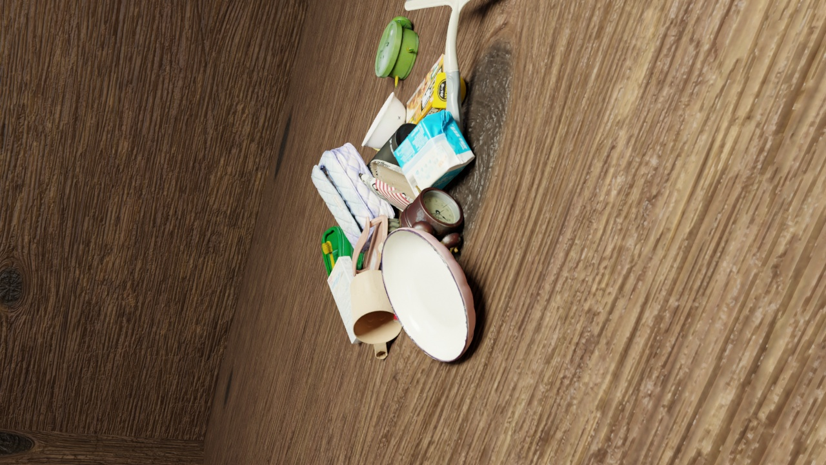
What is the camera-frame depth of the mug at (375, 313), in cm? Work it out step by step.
Opposite edges: (356, 274), (386, 356)
Physical size across the view: about 15.4 cm
Apparent size = sqrt((386 - 356)^2 + (356 - 274)^2) = 87 px
Focal length: about 590 px
Depth = focal length * physical size / apparent size = 590 * 15.4 / 87 = 104.4 cm
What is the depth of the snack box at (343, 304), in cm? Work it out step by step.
Opposite edges: (344, 256), (352, 343)
Physical size across the view: about 17.5 cm
Apparent size = sqrt((352 - 344)^2 + (343 - 256)^2) = 87 px
Depth = focal length * physical size / apparent size = 590 * 17.5 / 87 = 118.7 cm
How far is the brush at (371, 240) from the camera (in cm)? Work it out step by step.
Opposite edges: (384, 215), (356, 274)
Physical size across the view: about 11.7 cm
Apparent size = sqrt((384 - 356)^2 + (274 - 215)^2) = 65 px
Depth = focal length * physical size / apparent size = 590 * 11.7 / 65 = 106.2 cm
